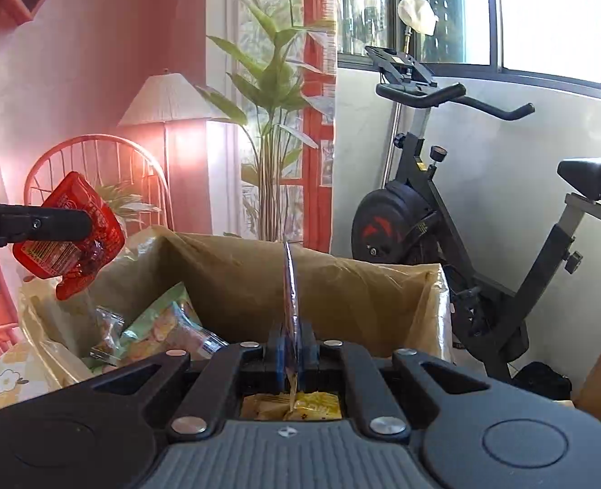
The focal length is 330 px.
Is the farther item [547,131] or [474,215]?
[474,215]

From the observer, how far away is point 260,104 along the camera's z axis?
0.839 metres

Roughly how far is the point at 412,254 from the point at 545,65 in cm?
87.3

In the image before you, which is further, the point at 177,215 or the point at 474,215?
the point at 474,215

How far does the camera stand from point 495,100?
93.9 cm

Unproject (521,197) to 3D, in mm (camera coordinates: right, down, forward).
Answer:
(734, -154, 944)

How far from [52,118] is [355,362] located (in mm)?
858

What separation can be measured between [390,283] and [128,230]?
2.445 ft

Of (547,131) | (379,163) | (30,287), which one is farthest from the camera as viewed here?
(379,163)

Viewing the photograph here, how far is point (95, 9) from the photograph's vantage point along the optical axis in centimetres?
54.1

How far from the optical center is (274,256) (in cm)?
30.0

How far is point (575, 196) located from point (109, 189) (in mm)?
1095

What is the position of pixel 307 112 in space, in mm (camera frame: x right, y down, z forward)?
(23, -373, 906)

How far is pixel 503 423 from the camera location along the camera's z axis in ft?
0.165

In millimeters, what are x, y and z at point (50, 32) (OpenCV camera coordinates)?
(-581, -501, 509)

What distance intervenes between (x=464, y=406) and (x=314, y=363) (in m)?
0.043

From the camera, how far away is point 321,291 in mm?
285

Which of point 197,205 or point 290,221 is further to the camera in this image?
point 290,221

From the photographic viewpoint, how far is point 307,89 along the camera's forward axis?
87.9 cm

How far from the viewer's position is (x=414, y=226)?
103.7 centimetres

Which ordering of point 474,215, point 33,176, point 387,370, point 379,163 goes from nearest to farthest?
point 387,370 → point 33,176 → point 474,215 → point 379,163

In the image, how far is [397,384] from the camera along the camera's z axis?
8.0 centimetres

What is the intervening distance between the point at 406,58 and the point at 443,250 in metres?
0.673
